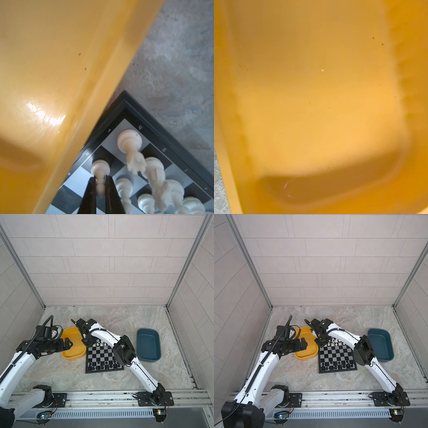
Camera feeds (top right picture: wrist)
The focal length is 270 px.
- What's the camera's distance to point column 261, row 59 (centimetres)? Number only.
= 23.9
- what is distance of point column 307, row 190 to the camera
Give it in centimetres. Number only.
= 24.4
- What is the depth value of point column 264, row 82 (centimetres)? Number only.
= 23.9
